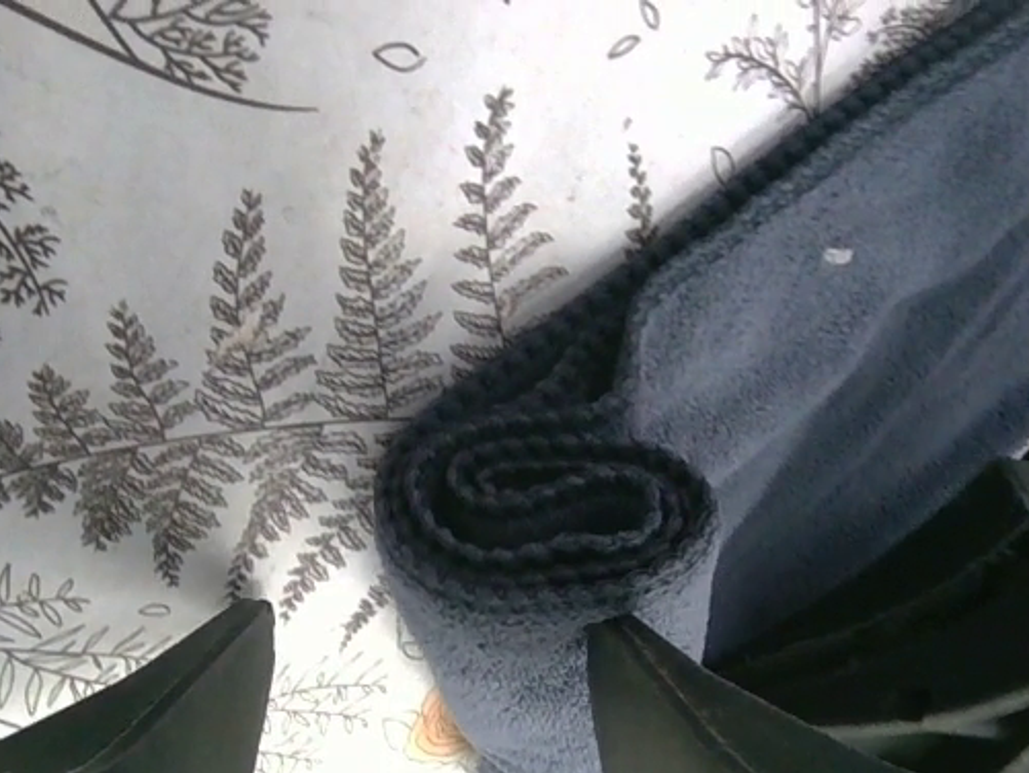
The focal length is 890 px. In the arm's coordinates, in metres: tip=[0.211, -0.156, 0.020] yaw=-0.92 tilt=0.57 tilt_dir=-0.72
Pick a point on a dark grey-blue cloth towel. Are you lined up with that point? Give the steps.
Dark grey-blue cloth towel: pixel (806, 381)
Spot straight below the gripper: (428, 618)
Gap right in the picture ≈ 0.091 m
Gap up in the picture ≈ 0.012 m
Picture right, in the arm's axes = (cos(yaw), sin(yaw)) = (cos(-0.92), sin(-0.92)) = (0.606, -0.796)
Picture up, in the arm's axes = (-sin(yaw), cos(yaw)) = (0.796, 0.606)
Move = gap right × picture right + gap up × picture up = 0.091 × (0.606, -0.796) + 0.012 × (0.796, 0.606) = (0.065, -0.065) m
New position = tip + move = (0.211, -0.156) + (0.065, -0.065) = (0.276, -0.221) m
Distance to move = √(0.065² + (-0.065)²) = 0.092 m
Lined up (within 0.02 m)? 0.092 ≥ 0.02, so no
